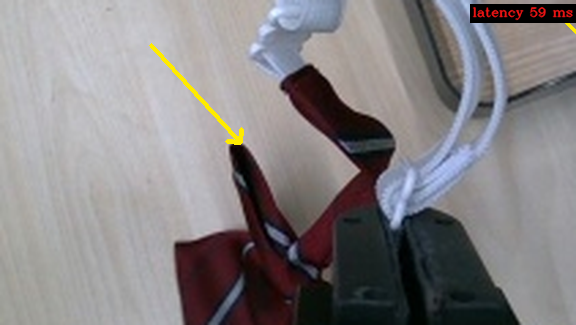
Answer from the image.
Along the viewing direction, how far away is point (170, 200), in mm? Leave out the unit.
272
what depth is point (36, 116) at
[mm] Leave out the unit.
285
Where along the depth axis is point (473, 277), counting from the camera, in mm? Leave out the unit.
81
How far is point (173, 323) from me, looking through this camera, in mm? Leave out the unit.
265
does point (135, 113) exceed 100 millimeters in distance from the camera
yes
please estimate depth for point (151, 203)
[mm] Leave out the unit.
273
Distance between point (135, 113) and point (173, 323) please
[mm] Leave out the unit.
97
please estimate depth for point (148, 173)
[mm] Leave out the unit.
275
